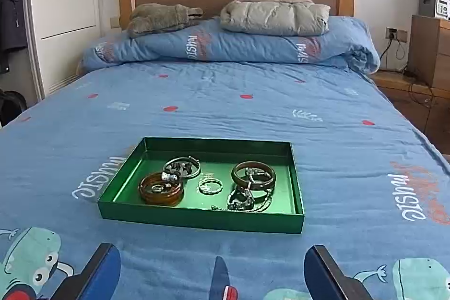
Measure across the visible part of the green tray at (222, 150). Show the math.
Actual size ~ 31.2 cm
Edge pixels: (112, 179), (298, 188)
Size in the image = sqrt((298 - 112)**2 + (188 - 179)**2) = 186 px
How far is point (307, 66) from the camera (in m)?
1.338
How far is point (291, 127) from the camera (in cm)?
71.7
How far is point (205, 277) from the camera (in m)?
0.339
